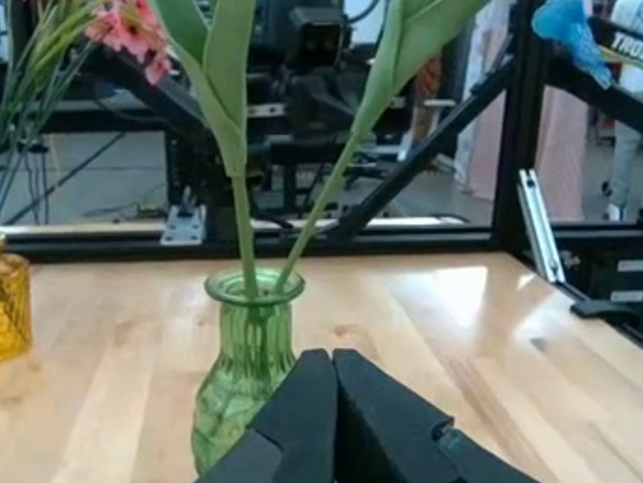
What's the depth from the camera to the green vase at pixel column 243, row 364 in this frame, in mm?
307 millimeters
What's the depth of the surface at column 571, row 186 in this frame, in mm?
4159 millimeters
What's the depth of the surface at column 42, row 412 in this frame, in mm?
426 millimeters
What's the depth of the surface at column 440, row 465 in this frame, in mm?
65 millimeters
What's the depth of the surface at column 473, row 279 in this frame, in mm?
721 millimeters
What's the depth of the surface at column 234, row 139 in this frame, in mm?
243 millimeters
